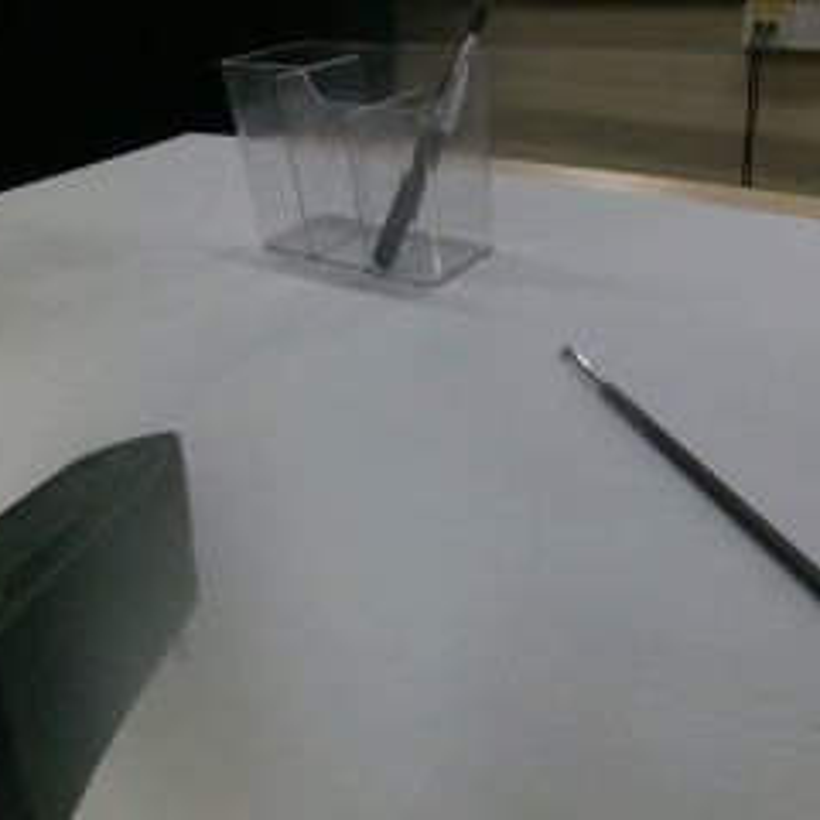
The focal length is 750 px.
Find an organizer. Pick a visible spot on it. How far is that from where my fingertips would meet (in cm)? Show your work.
Where the fingertips would meet: pixel (539, 452), depth ≈ 11.2 cm
Organizer: pixel (339, 107), depth ≈ 33.8 cm
Ahead = object depth - fingertip depth = 33.8 - 11.2 = 22.6 cm
Right of the fingertips ≈ -7.3 cm
Down from the fingertips ≈ -14.4 cm
Straight-line distance = sqrt(ahead^2 + right^2 + down^2) = sqrt(22.6^2 + (-7.3)^2 + (-14.4)^2) = 27.8 cm
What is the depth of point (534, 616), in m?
0.20
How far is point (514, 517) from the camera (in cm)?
22.7
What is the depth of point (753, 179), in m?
1.47
